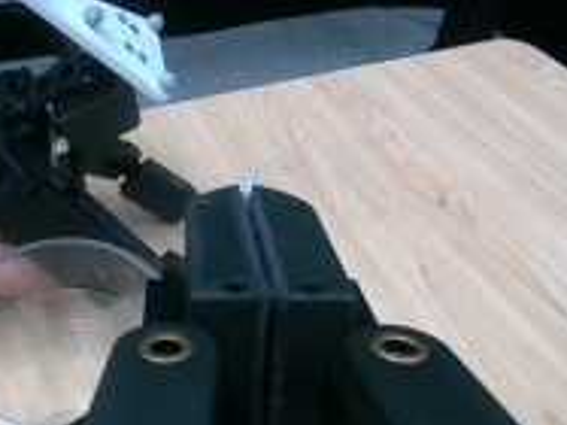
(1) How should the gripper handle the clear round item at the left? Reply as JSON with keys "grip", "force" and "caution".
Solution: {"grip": "pinch it by the rim", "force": "light", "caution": "a hand seems to be touching it, so wait until it's clear"}
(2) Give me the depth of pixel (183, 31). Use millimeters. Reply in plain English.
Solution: The depth is 1295 millimeters.
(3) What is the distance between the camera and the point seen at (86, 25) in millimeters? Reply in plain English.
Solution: That's 210 millimeters.
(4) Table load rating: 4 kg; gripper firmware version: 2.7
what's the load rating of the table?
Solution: 4 kg
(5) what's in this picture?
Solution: A black two-jaw gripper over a light wood-grain table, with more black hardware carrying a white plate with grey balls at the upper left, and a clear round item at the left edge with what looks like a finger by it.
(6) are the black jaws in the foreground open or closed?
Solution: Closed, or very nearly
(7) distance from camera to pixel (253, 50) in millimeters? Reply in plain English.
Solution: 1338 millimeters from the camera.
